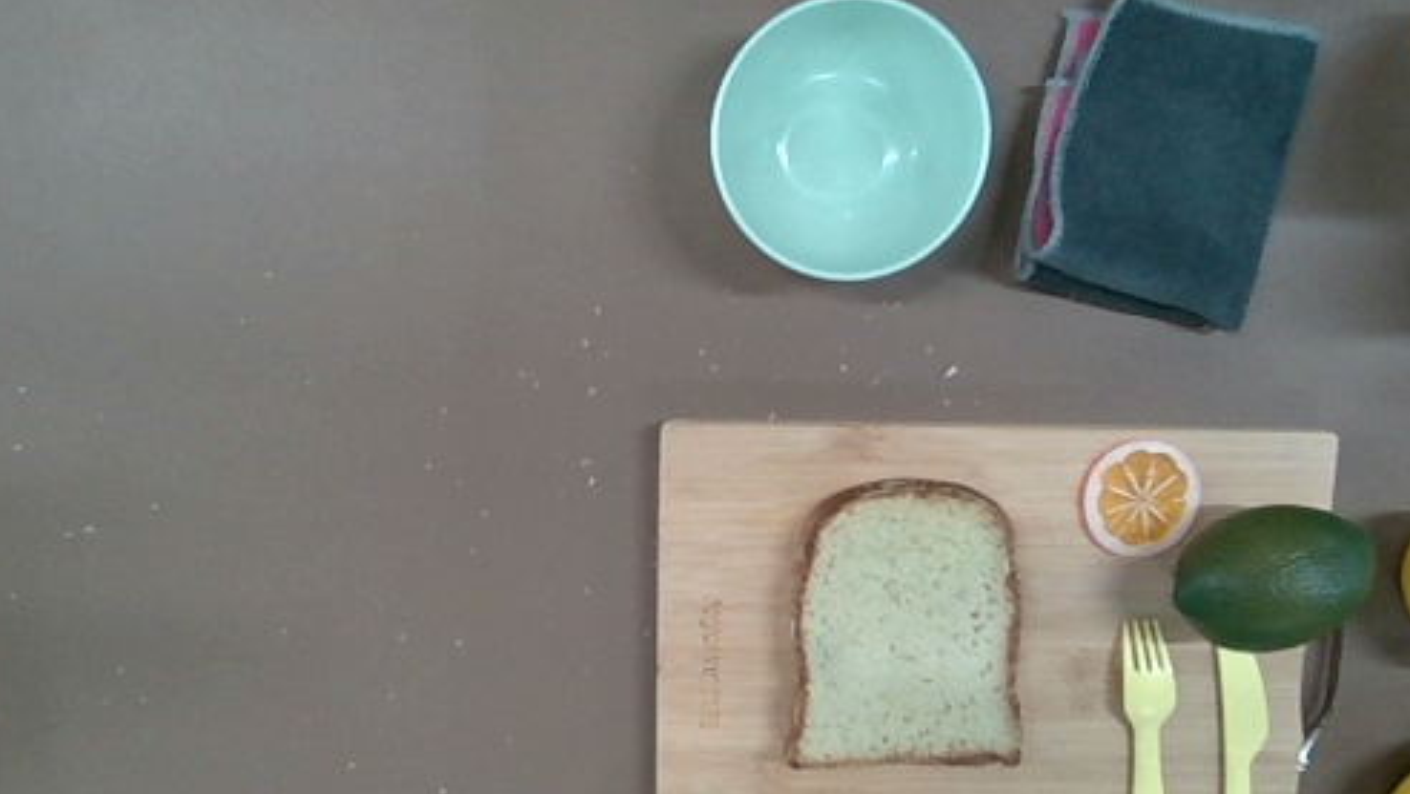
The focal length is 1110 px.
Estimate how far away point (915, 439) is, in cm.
53.6
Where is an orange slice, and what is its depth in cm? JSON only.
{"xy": [1142, 497], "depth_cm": 53.3}
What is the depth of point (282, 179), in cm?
53.3
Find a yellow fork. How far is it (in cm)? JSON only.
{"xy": [1147, 654], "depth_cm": 54.2}
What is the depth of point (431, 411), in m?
0.55
